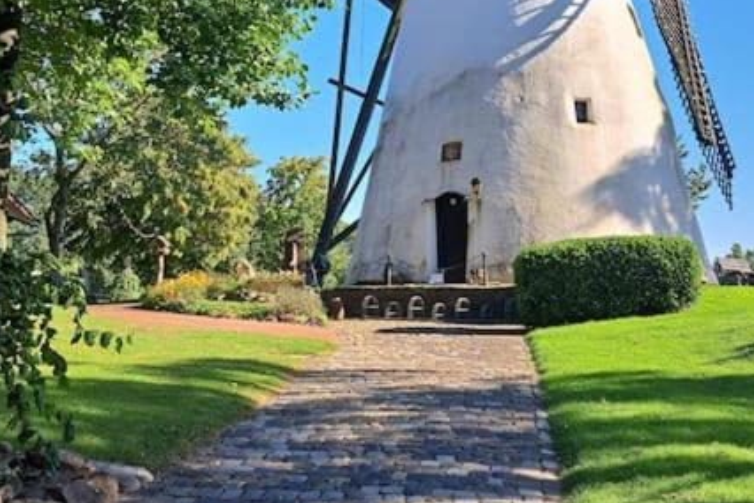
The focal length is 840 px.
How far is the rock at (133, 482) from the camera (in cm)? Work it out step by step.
Endpoints: (117, 475), (152, 484)
Real size: about 24.1 cm
Size in the image = sqrt((152 - 117)^2 + (484 - 475)^2) = 36 px
Distance from the camera = focal length * real size / size in the image = 840 * 24.1 / 36 = 562.3 cm
